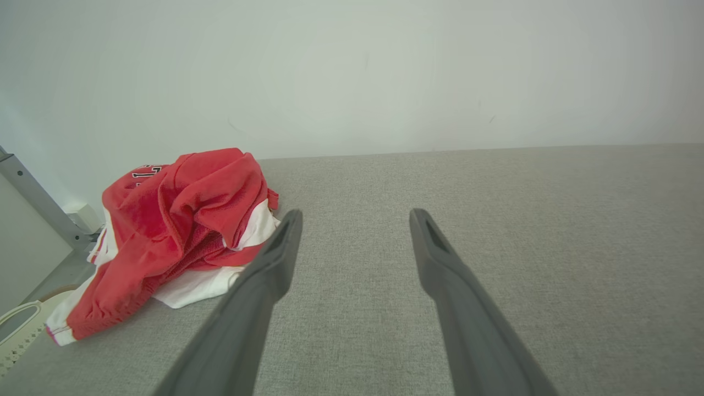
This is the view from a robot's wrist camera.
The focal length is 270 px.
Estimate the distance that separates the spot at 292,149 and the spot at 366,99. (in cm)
Approximately 20.7 cm.
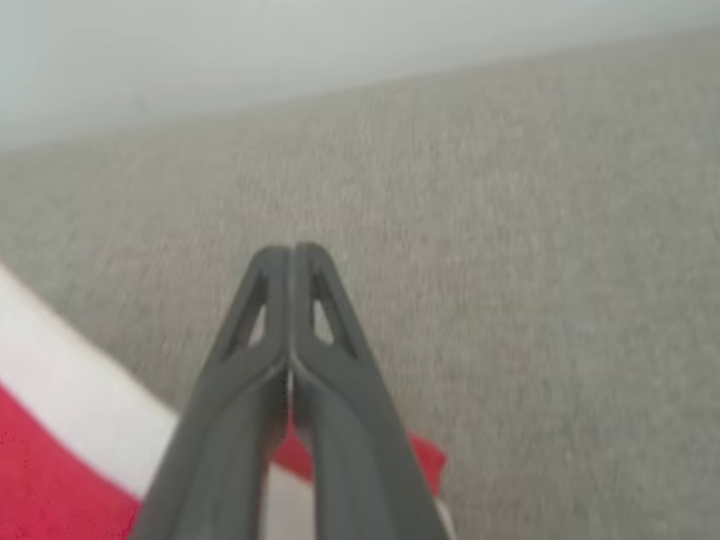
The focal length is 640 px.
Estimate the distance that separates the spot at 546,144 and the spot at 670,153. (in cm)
Approximately 3.6 cm.
